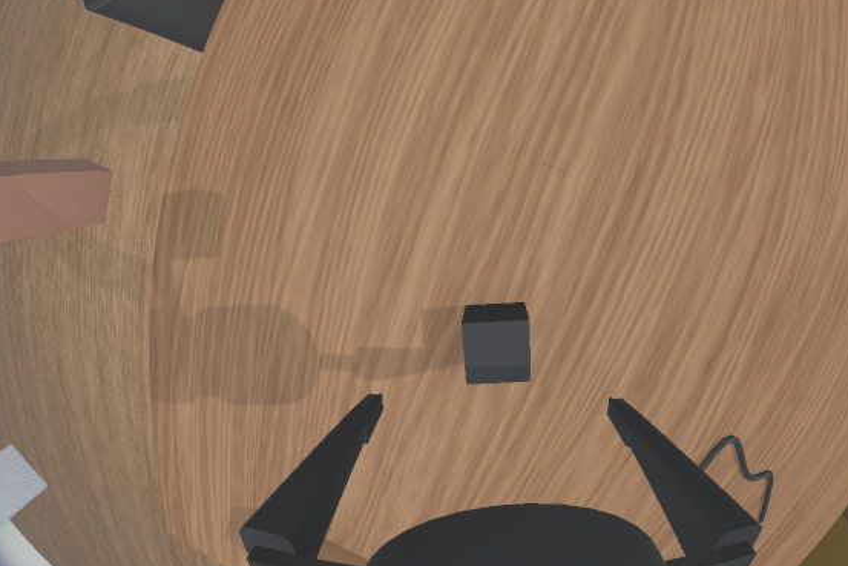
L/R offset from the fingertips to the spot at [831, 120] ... 26.0cm right.
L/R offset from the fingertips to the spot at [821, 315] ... 26.3cm right.
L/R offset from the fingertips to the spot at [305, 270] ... 11.9cm left.
